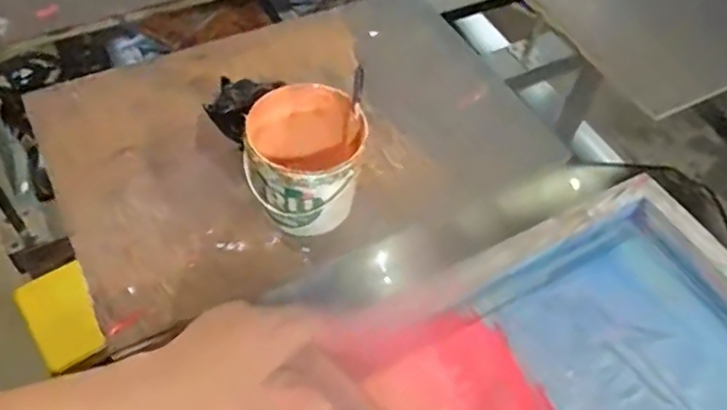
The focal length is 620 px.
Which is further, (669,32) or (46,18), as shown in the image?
(669,32)

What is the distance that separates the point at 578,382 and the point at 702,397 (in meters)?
0.132

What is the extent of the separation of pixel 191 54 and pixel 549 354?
625mm

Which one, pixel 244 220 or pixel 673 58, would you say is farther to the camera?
pixel 673 58

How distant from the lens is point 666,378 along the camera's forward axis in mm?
640

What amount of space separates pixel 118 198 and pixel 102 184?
3.2 cm

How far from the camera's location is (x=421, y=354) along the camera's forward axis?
2.050ft

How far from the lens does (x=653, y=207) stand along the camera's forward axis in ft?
2.413

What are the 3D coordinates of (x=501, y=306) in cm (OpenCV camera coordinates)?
(15.0, 11.0, 66.9)

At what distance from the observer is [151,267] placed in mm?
671

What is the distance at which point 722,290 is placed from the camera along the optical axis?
67.7cm

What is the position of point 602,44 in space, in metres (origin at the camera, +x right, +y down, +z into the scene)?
(0.436, -0.292, 1.123)

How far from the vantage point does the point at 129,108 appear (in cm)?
80.2

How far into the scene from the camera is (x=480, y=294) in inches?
26.49

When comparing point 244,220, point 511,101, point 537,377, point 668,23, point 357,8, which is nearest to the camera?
point 537,377

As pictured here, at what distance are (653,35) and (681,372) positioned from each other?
0.677 metres

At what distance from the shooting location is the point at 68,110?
805mm

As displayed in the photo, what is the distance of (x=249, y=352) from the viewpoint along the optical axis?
1.850 feet

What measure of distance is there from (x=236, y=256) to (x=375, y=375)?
208 mm

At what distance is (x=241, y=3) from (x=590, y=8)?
620 millimetres

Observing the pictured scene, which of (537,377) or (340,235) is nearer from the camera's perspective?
(537,377)

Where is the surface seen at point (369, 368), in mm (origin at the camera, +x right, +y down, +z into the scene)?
(6, 160, 602)

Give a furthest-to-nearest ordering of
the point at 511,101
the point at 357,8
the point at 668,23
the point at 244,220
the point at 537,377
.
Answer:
the point at 668,23 > the point at 357,8 > the point at 511,101 > the point at 244,220 > the point at 537,377
